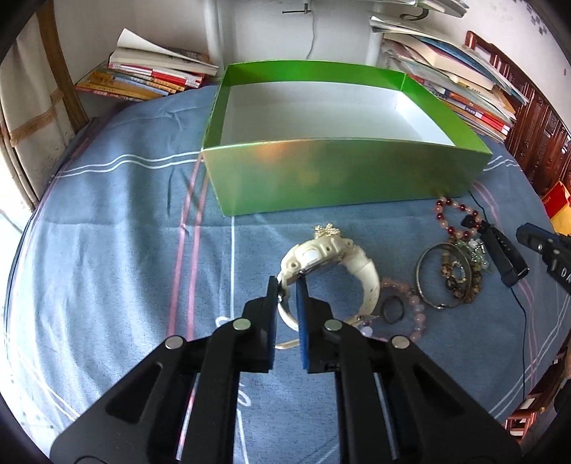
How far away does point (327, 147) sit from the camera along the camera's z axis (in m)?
0.132

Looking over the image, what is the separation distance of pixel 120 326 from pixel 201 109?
12.27 inches

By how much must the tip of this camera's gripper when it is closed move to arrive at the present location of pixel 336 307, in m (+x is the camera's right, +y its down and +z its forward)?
(0.036, 0.022, 0.014)

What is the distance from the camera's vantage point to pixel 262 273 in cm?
15.9

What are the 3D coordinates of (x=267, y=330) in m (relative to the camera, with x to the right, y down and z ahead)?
(-0.007, 0.041, 0.080)

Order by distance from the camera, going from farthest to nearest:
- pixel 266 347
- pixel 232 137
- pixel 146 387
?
1. pixel 232 137
2. pixel 266 347
3. pixel 146 387

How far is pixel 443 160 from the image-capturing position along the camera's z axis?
14.9cm

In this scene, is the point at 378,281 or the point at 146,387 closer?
the point at 146,387

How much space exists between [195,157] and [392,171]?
0.204 metres

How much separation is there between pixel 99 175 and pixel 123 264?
17.3 cm

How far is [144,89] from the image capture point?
30.4 centimetres

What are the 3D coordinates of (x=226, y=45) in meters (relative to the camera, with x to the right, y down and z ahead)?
(-0.141, -0.430, 0.376)

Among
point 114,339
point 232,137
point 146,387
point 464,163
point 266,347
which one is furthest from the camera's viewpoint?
point 232,137

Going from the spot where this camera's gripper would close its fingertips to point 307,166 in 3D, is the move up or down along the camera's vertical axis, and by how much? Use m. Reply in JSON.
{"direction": "up", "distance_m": 0.076}

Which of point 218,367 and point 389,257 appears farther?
point 389,257

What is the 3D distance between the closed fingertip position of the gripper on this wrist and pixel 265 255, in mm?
41

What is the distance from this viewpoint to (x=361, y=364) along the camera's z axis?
0.057 m

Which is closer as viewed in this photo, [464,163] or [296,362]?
[296,362]

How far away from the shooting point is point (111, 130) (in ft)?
0.947

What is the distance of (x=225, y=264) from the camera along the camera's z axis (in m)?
0.162

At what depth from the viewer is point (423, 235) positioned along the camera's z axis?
0.580 feet

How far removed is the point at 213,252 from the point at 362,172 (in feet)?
0.431

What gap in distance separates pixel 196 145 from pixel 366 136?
0.705ft

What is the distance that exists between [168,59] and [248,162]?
0.357 m

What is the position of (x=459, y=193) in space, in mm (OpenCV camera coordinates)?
(205, -39, 195)

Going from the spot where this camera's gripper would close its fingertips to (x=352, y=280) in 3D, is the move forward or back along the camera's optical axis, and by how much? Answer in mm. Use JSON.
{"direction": "forward", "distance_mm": 25}

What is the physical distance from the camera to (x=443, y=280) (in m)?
0.152
